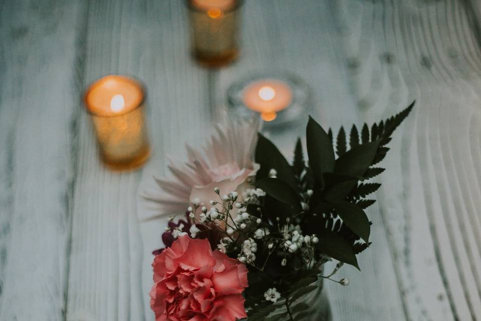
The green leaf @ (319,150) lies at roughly 22 in from the camera.
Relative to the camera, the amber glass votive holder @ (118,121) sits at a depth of 28 in.
